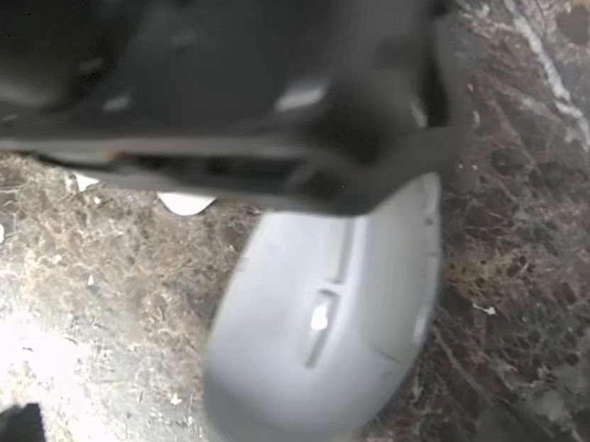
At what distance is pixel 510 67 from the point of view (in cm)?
20.6

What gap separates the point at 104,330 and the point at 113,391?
0.021m

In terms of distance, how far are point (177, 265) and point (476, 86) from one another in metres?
0.142

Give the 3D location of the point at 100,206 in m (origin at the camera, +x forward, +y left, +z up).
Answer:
(0.183, 0.078, 0.006)

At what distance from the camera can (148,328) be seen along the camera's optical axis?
18.3 cm

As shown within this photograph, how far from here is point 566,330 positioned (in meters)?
0.201

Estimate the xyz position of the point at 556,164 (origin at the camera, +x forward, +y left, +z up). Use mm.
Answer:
(205, -106, 23)

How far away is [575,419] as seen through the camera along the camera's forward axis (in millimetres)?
199

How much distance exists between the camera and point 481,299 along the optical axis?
0.650ft

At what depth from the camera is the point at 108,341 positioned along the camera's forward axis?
18.1 cm

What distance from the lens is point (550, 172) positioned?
0.205m

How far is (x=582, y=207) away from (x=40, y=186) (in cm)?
21.8

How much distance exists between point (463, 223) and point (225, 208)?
95 mm

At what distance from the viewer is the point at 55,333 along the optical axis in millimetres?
179

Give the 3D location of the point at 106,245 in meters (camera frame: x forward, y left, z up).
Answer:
(0.183, 0.074, -0.008)

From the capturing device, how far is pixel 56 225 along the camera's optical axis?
0.594 ft

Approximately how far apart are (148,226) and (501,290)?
14.0 cm
